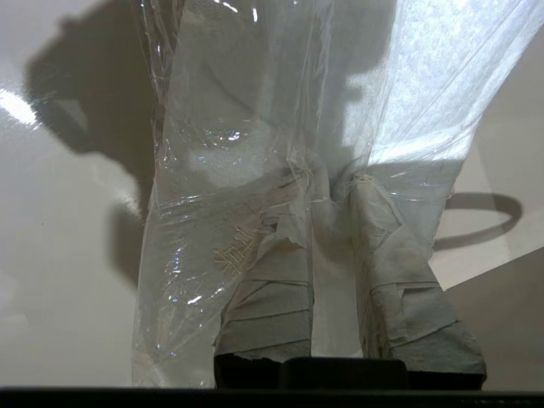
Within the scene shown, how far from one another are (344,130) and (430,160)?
4.6 centimetres

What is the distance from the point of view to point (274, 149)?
0.17 metres

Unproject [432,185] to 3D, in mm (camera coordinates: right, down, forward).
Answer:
(80, -9, 176)

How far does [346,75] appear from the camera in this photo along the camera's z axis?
0.493 feet

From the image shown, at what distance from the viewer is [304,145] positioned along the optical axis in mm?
165

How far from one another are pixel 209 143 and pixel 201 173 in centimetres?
1.4

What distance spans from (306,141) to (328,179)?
0.02 metres

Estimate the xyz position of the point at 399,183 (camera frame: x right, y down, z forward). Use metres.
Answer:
(0.062, -0.010, 0.173)

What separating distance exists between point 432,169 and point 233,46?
10.7 cm

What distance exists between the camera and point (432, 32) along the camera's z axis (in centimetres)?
14.3

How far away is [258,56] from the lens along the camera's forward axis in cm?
15.0

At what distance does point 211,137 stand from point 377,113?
75 mm

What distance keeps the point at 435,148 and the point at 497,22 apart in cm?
5.6

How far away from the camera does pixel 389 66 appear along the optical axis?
0.15m

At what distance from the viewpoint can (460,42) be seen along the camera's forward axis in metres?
0.14

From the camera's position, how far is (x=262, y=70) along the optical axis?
15.3 cm

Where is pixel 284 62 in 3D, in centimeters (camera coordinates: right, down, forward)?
(0.5, -5.8, 15.0)

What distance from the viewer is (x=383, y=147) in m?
0.17
